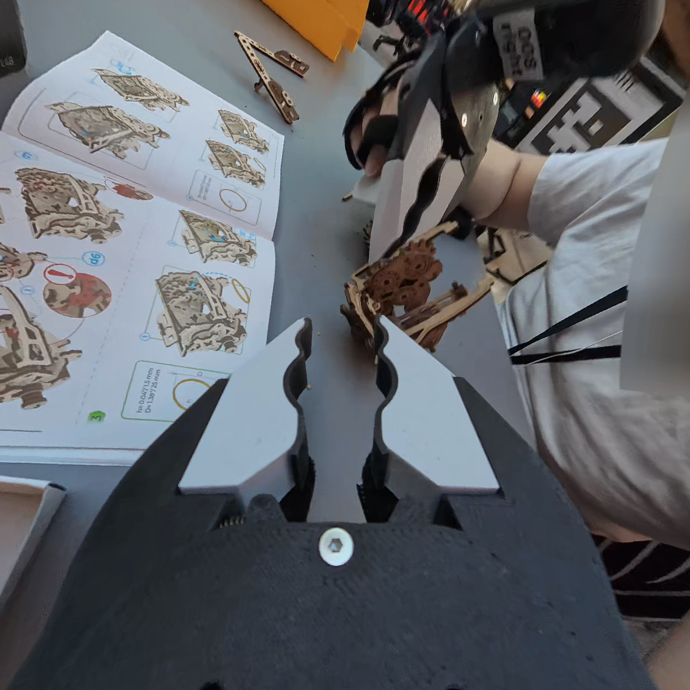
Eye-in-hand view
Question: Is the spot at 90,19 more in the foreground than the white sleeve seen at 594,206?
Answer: yes

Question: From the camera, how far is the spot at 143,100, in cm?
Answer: I'd say 20.4cm.

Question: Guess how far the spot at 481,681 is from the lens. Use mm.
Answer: Roughly 37mm.

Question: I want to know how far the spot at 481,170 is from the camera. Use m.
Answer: I'd say 0.396m.

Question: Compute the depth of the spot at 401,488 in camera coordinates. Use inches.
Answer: It's roughly 2.8in from the lens.

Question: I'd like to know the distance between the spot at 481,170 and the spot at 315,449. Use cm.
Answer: Best guess: 42.9cm.

